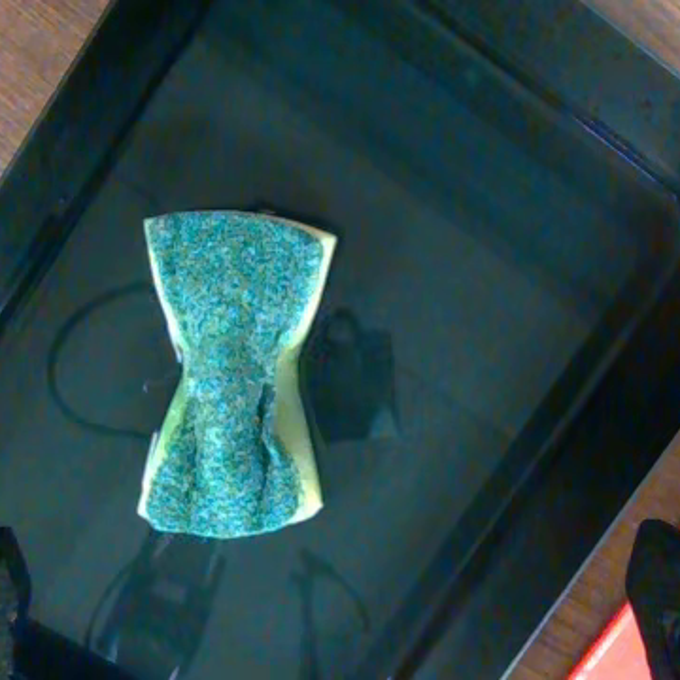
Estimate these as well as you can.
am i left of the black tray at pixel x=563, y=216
Yes
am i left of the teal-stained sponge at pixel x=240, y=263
No
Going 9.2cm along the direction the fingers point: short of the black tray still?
Yes
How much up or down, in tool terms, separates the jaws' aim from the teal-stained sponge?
Up by 1.8cm
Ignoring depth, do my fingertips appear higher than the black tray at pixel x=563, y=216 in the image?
No
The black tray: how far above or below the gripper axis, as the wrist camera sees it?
Up by 2.0cm
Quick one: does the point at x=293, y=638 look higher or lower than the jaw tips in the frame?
Lower
